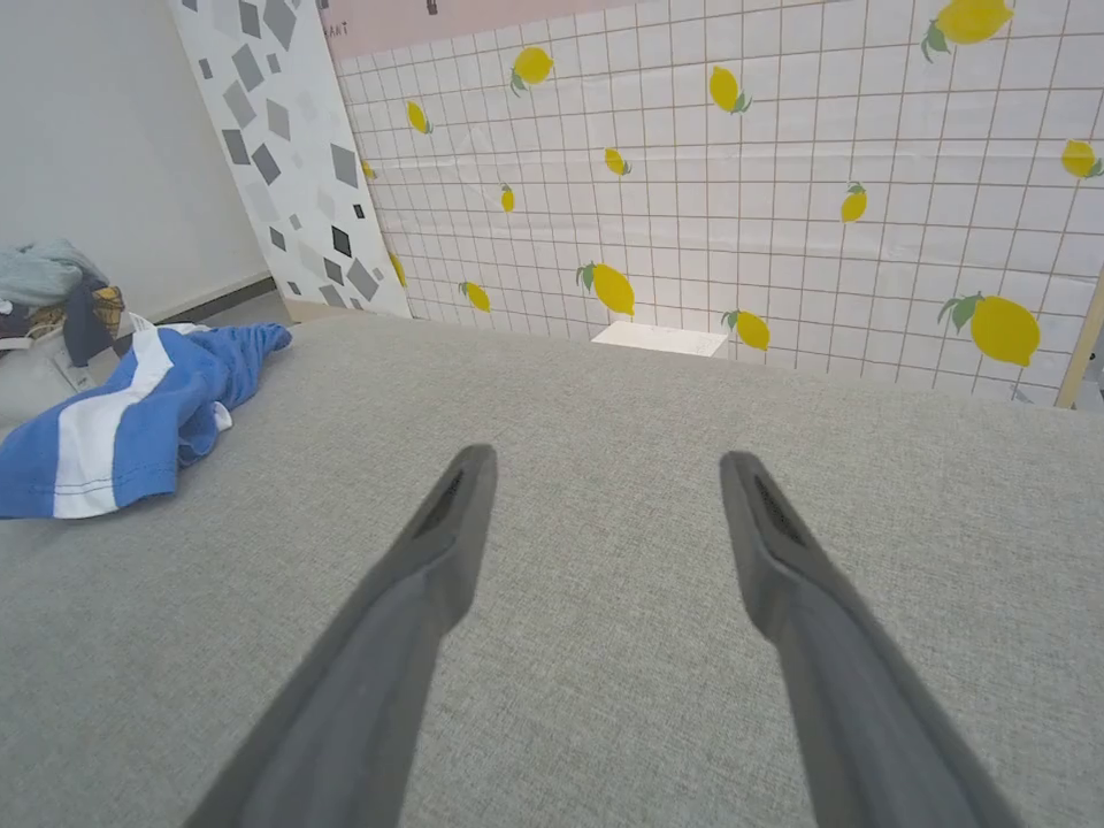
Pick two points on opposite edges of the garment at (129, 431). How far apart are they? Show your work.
Real size ≈ 22.7 cm
Edges: (24, 517), (263, 324)
Size in the image = √((263 - 24)² + (517 - 324)²) = 307 px
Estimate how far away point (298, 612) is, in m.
0.249
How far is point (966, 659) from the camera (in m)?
0.192
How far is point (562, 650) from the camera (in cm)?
21.5
